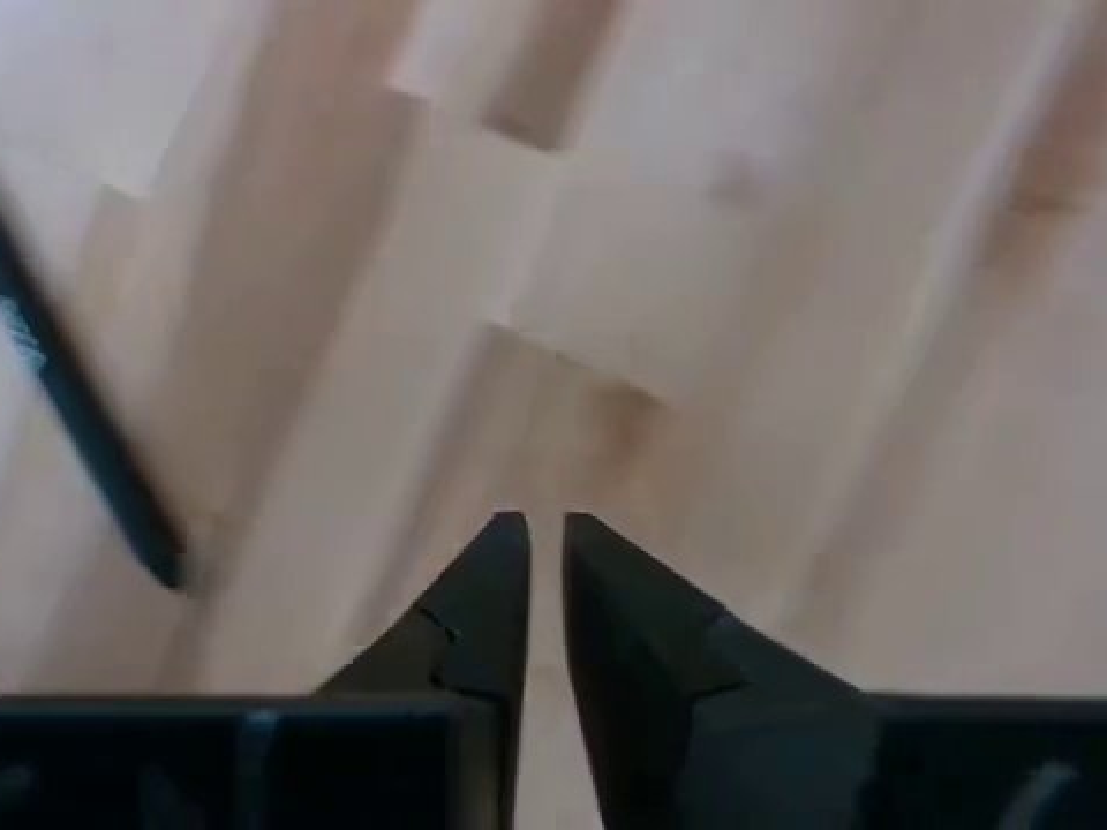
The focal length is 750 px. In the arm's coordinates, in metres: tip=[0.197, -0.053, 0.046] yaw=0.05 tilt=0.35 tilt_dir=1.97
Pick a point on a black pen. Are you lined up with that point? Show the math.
Black pen: at (33, 346)
Where the gripper would land: (566, 497)
Error right in the image ≈ -0.132 m
Error up in the image ≈ 0.037 m
Image right, in the arm's axes = (cos(yaw), sin(yaw)) = (cos(0.05), sin(0.05)) = (0.999, 0.050)
Image up, in the arm's axes = (-sin(yaw), cos(yaw)) = (-0.050, 0.999)
Move = error right × image right + error up × image up = -0.132 × (0.999, 0.050) + 0.037 × (-0.050, 0.999) = (-0.134, 0.030) m
Goal = tip + move = (0.197, -0.053) + (-0.134, 0.030) = (0.063, -0.023) m
Length of the move = √((-0.134)² + 0.030²) = 0.137 m
Lined up (within 0.02 m)? 0.137 ≥ 0.02, so no
